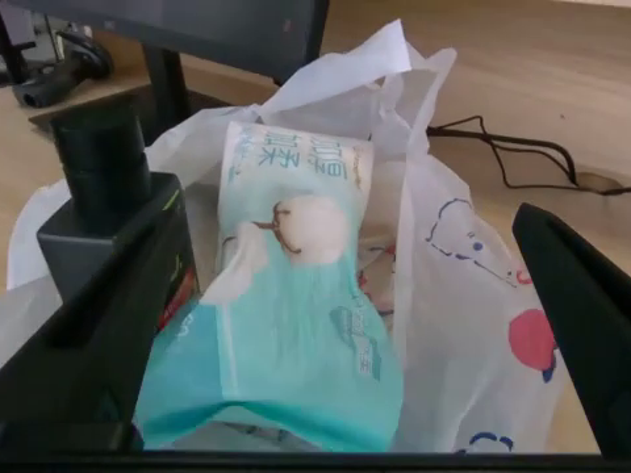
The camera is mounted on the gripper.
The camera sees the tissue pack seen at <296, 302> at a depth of 163 millimetres.
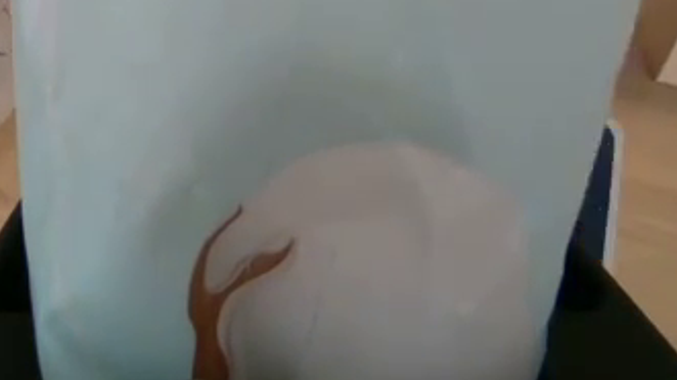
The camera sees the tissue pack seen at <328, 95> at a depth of 63 millimetres.
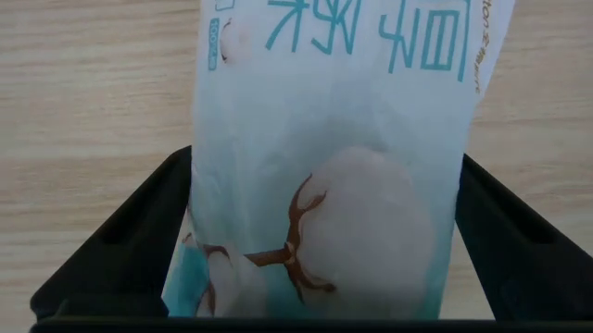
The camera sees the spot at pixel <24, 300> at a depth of 168 millimetres.
